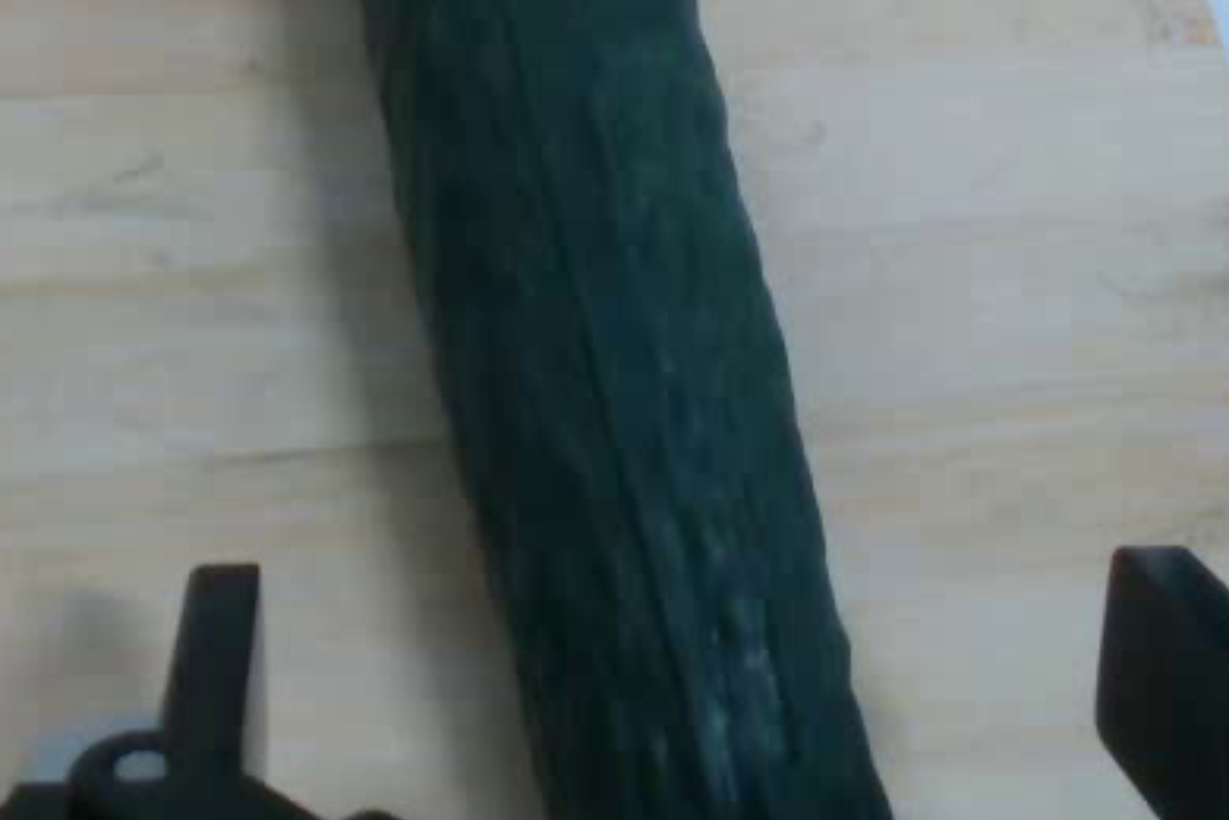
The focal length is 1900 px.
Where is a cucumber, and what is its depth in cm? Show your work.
Pixel: (612, 380)
Endpoints: (423, 314), (751, 237)
Size in pixels = √((751 - 423)² + (314 - 237)²) = 337 px
Real size ≈ 3.5 cm
Depth = focal length · real size / size in pixels = 1900 · 3.5 / 337 = 19.7 cm
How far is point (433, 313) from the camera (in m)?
0.203
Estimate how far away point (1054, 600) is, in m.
0.227
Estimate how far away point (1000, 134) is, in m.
0.252
